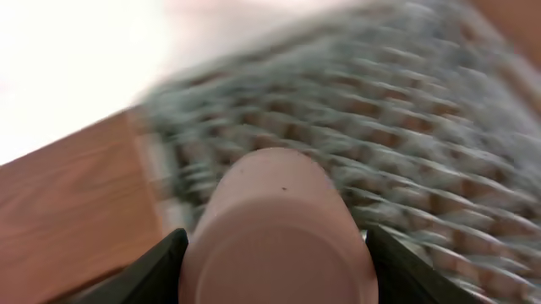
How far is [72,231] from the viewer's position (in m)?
0.43

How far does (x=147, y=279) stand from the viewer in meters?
0.07

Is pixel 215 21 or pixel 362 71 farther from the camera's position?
pixel 362 71

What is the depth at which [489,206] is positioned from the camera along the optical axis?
37.6 cm

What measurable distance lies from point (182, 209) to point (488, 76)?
469 millimetres

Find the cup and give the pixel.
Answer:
[270, 194]

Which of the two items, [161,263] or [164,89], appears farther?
[164,89]

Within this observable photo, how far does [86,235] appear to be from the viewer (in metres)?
0.42

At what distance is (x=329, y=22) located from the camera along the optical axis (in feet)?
1.49

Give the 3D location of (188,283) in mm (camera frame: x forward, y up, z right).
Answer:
(85, -41, -25)

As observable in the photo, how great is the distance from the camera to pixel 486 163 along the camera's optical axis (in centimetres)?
39.4

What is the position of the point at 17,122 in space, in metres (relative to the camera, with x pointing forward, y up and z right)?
(0.421, 0.044, -0.388)

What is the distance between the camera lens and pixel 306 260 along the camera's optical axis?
84mm

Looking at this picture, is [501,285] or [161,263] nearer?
[161,263]

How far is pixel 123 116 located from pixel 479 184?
0.58m

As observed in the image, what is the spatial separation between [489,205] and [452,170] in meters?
0.07

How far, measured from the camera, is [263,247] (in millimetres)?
85

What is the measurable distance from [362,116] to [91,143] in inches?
18.22
